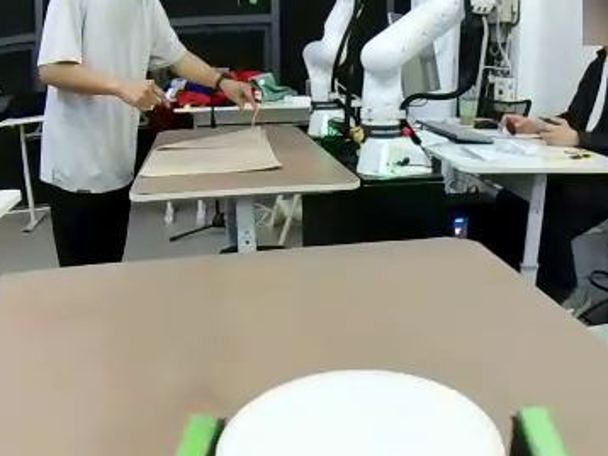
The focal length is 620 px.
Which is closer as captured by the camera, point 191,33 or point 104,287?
point 104,287

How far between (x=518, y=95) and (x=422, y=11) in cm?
314.7

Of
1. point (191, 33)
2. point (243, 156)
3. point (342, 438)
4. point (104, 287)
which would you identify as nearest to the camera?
point (342, 438)

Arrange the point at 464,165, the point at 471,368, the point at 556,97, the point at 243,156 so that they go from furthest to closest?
the point at 556,97
the point at 243,156
the point at 464,165
the point at 471,368

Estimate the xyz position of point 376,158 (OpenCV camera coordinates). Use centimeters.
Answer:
(20.1, -19.7, 171.7)

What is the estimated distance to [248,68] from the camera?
454.4 cm

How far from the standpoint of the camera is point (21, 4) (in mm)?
4232

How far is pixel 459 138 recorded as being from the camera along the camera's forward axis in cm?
203.5

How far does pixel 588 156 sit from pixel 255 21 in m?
3.190

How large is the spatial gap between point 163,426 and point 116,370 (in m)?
0.093

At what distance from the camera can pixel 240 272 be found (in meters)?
0.666

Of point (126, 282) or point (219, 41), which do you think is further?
point (219, 41)

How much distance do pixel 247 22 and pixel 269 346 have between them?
4.277 meters

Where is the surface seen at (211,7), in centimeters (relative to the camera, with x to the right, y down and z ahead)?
(-71.8, -165.5, 440.0)

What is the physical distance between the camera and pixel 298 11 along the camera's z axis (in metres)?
4.474

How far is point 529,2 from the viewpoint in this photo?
423.8 centimetres

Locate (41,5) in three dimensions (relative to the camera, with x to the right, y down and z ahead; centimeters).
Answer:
(-205.3, -172.1, 426.5)

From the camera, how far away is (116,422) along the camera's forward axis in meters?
0.397

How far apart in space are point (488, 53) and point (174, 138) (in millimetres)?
3021

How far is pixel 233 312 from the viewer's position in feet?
1.856

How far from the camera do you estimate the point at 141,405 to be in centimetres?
41.8

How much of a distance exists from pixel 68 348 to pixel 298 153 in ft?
4.943

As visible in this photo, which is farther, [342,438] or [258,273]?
[258,273]
